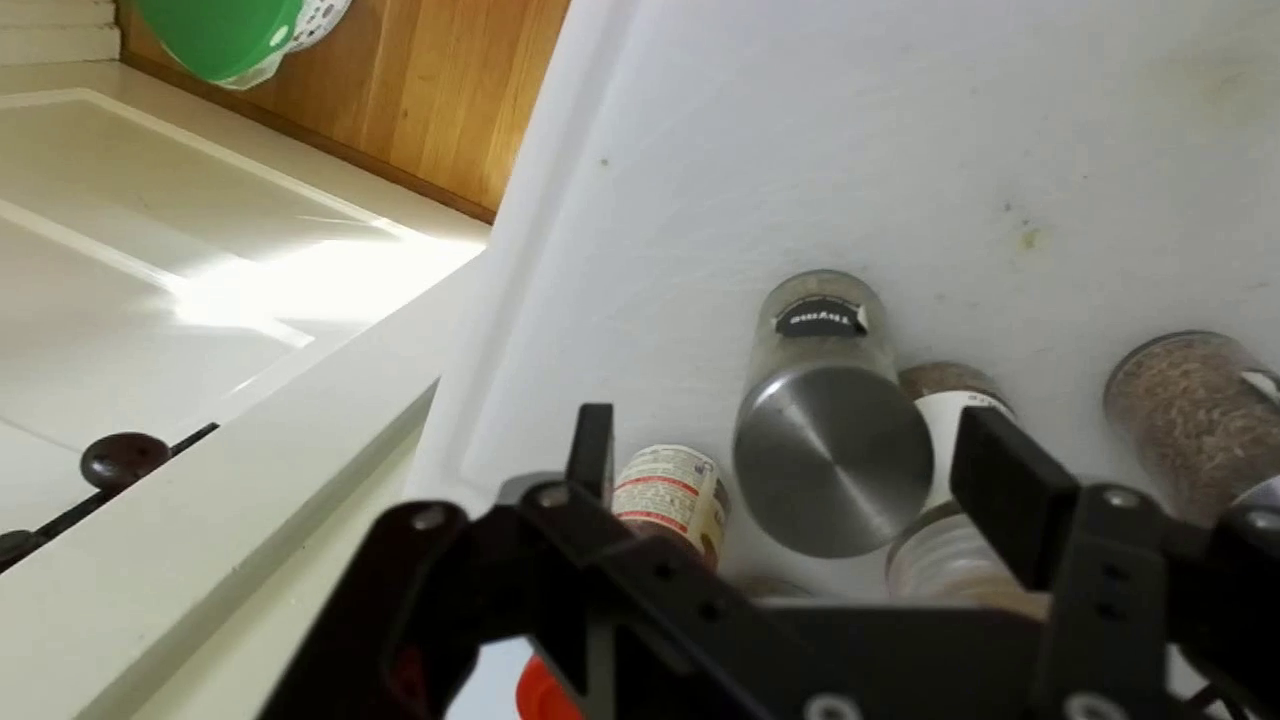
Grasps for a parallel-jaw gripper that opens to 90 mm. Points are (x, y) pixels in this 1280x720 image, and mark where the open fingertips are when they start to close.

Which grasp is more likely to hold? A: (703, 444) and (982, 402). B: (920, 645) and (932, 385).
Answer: A

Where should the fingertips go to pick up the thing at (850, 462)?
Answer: [[704, 413], [974, 415]]

